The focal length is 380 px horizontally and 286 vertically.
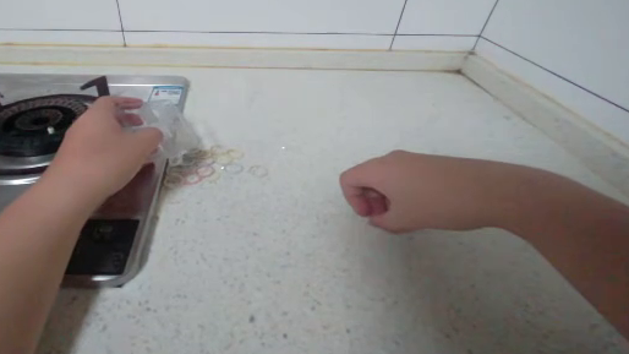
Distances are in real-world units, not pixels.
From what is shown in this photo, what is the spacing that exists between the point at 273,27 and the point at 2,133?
1.447 feet

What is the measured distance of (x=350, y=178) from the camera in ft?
1.162

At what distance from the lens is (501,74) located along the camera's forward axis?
61.8cm

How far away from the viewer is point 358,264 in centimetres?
35.3

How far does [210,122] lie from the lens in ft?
1.532

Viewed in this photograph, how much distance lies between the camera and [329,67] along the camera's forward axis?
656 mm

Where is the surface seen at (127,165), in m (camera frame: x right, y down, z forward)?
(-0.139, -0.008, 0.272)

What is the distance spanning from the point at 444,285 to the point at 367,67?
466 millimetres

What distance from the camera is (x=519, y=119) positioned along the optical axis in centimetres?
57.7

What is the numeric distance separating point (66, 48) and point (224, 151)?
412 mm

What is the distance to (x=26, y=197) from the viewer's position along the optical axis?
0.747 ft

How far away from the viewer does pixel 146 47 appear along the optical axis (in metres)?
0.566

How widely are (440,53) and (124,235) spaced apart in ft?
1.973

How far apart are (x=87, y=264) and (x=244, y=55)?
48.6 cm

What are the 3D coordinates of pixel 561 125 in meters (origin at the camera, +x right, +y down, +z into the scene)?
(0.284, -0.089, 0.527)

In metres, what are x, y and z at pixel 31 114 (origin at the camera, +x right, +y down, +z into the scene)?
(-0.331, -0.086, 0.386)

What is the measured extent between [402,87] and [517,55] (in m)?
0.166

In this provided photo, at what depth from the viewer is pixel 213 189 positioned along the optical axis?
1.262 ft
